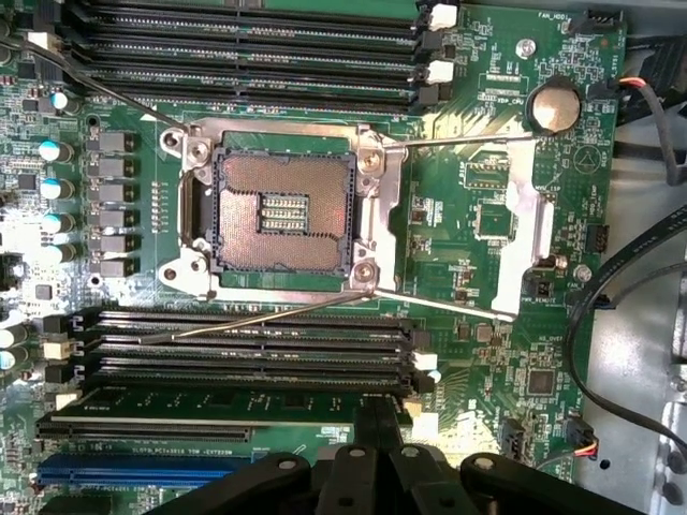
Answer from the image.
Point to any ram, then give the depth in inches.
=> (215, 400), 7 in
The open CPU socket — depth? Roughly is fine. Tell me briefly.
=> Roughly 7 in from the viewpoint.
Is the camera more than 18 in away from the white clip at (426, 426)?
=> no
